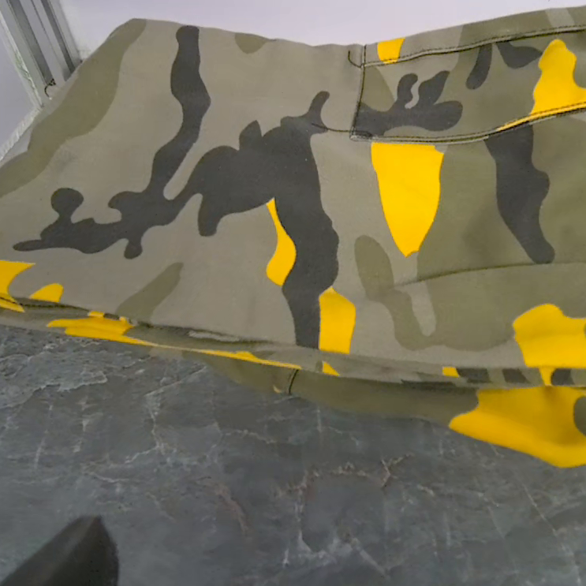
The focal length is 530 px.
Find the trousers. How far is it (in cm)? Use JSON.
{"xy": [337, 238], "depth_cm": 24.4}
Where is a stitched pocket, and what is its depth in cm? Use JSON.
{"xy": [500, 92], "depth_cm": 28.6}
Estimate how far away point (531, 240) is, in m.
0.236
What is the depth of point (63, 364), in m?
0.244
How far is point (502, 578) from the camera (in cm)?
18.3
